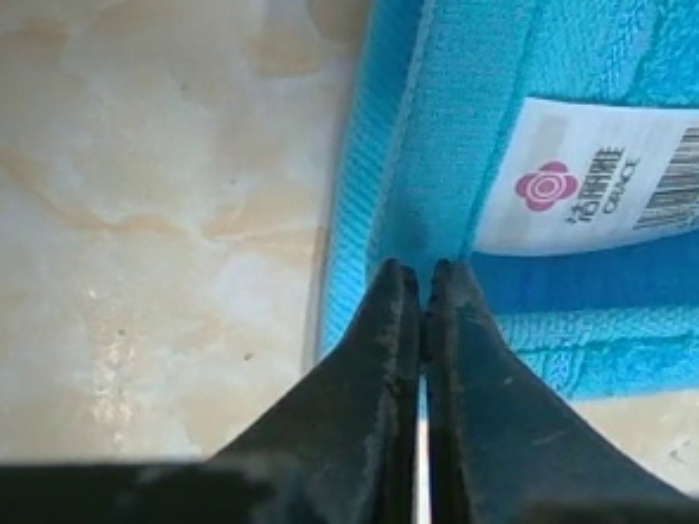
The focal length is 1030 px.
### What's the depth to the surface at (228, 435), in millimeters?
Estimated at 216 mm.

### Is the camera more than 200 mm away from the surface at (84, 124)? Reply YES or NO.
NO

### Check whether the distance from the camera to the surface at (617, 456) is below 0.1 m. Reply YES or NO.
YES

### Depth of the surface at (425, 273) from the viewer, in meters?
It's about 0.165 m away.

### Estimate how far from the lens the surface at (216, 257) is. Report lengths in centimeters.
It's 18.9 cm away.

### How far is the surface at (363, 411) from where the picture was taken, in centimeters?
The camera is 9.2 cm from the surface at (363, 411).

